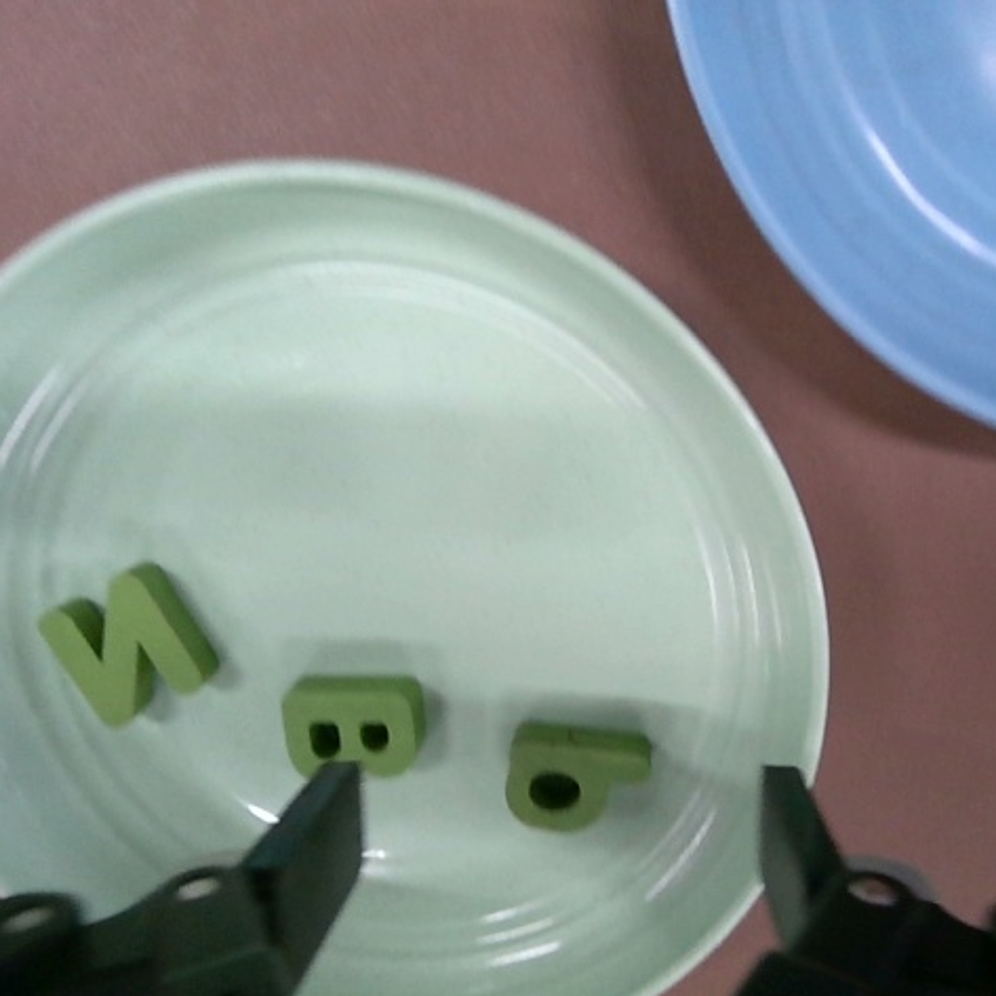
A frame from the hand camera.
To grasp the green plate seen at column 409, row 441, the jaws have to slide left.
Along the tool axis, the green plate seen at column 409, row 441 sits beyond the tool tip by 0.7 inches.
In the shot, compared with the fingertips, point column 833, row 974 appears lower.
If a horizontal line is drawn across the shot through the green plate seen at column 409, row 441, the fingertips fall below it.
